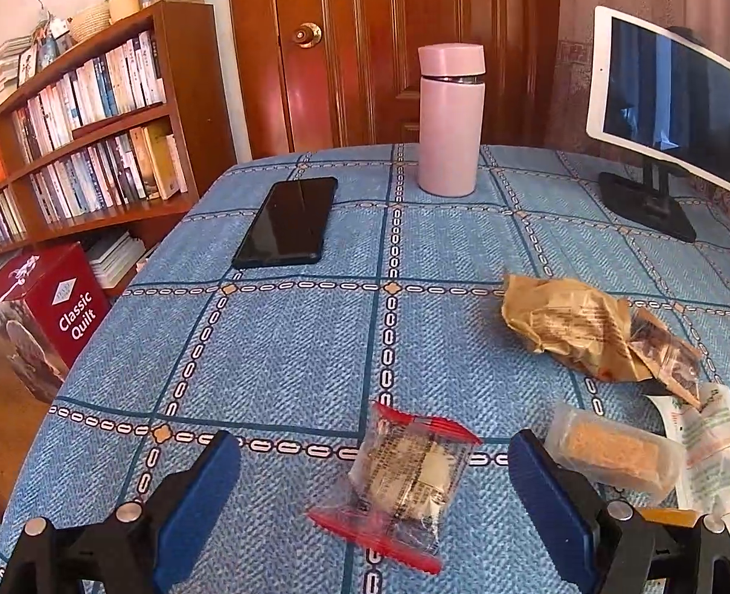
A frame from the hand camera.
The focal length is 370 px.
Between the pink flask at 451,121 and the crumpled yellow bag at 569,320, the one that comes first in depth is the crumpled yellow bag.
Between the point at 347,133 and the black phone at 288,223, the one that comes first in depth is the black phone at 288,223.
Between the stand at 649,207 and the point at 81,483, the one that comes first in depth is the point at 81,483.
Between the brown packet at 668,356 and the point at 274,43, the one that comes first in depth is the brown packet at 668,356.
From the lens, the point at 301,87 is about 86.5 cm away.
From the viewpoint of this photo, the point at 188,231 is 35.8 cm away.
